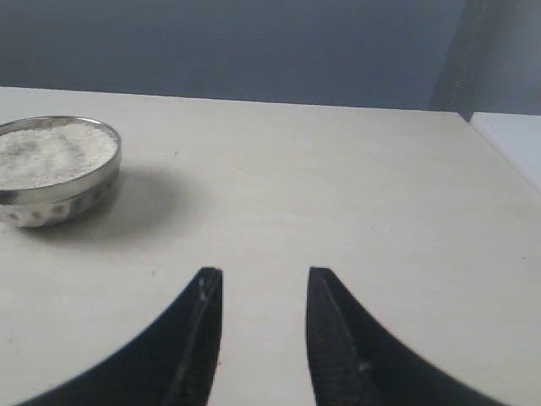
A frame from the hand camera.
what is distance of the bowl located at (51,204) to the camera Somewhere near 35.1cm.
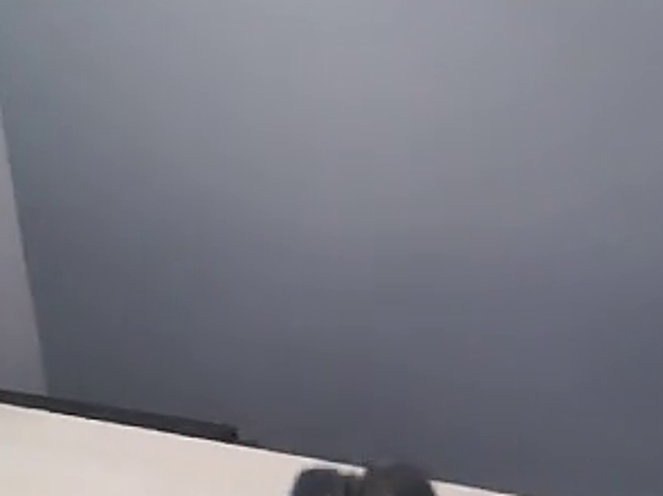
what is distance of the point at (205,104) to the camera Somewhere near 119.3cm.
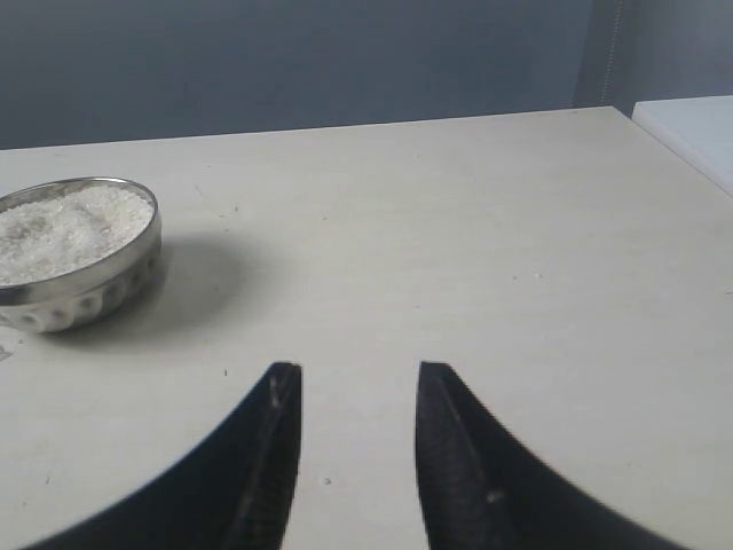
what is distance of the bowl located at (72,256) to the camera Somewhere near 37.2cm.
